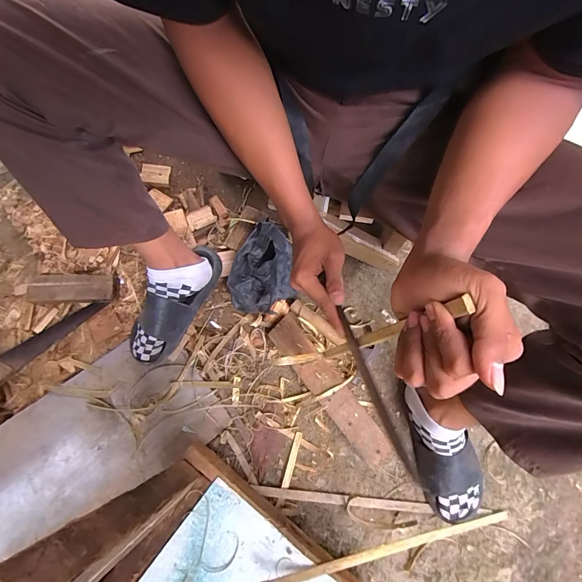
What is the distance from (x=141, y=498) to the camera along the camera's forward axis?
367 mm

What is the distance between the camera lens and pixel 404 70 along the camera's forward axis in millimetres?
299

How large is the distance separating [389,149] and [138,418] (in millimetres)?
639

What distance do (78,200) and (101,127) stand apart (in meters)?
0.133

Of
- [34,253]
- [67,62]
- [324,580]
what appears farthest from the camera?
[34,253]

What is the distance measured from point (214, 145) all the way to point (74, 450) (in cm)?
59.5

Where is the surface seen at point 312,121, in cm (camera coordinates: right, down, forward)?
(2.8, -21.6, 40.5)

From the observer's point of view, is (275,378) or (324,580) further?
(275,378)

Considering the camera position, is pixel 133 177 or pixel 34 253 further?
pixel 34 253

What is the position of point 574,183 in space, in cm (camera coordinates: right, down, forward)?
(26.0, -9.9, 28.6)

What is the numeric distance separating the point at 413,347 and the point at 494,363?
0.184 feet

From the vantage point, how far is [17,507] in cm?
56.7

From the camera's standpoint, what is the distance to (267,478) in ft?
2.077

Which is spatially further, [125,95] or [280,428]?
[280,428]

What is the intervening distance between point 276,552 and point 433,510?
31.9cm

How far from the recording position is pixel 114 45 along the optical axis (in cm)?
36.6

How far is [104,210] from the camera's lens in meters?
0.511

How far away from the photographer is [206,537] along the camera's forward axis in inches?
19.92

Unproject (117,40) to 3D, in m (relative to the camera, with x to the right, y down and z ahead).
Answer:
(-0.197, -0.286, 0.368)

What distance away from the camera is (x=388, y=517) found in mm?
619

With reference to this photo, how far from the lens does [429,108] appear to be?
348 millimetres

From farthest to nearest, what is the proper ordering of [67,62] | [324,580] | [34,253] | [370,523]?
1. [34,253]
2. [370,523]
3. [324,580]
4. [67,62]

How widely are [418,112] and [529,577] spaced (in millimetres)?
835
